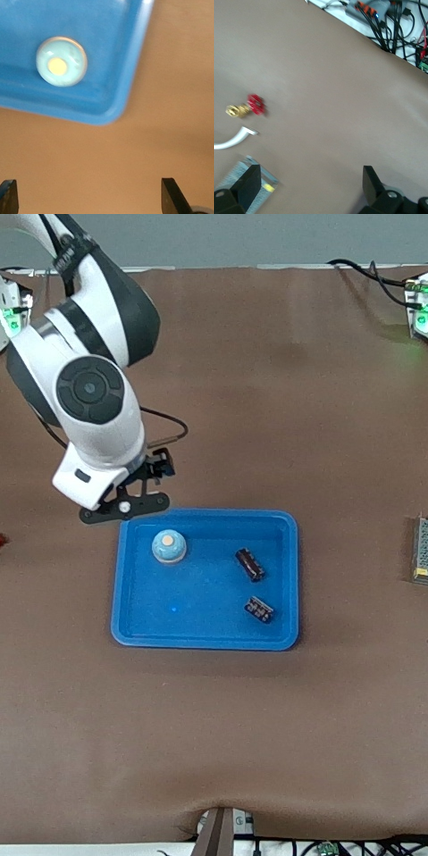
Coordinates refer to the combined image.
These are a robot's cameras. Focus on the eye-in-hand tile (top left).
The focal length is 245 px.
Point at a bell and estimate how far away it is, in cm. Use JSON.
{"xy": [61, 61], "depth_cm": 28.9}
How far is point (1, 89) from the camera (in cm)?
33.2
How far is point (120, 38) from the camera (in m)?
0.326
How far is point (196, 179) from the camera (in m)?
0.399
